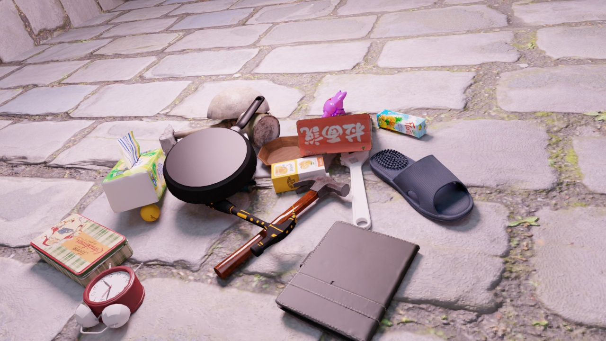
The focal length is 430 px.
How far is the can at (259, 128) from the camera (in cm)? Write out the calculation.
Edges: (249, 140), (276, 118)
Physical size across the view ≈ 8.9 cm
Size in pixels = √((276 − 249)² + (140 − 118)²) = 35 px
Distance = focal length × physical size ÷ size in pixels = 430 × 8.9 ÷ 35 = 109.3 cm
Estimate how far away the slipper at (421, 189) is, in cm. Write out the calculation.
Edges: (384, 149), (462, 218)
Physical size across the view ≈ 20.3 cm
Size in pixels = √((462 − 384)² + (218 − 149)²) = 104 px
Distance = focal length × physical size ÷ size in pixels = 430 × 20.3 ÷ 104 = 83.9 cm
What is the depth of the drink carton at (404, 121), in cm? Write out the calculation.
Edges: (376, 117), (426, 129)
Physical size across the view ≈ 12.3 cm
Size in pixels = √((426 − 376)² + (129 − 117)²) = 51 px
Distance = focal length × physical size ÷ size in pixels = 430 × 12.3 ÷ 51 = 103.7 cm
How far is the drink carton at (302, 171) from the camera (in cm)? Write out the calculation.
Edges: (271, 179), (325, 168)
Physical size across the view ≈ 12.1 cm
Size in pixels = √((325 − 271)² + (179 − 168)²) = 55 px
Distance = focal length × physical size ÷ size in pixels = 430 × 12.1 ÷ 55 = 94.6 cm
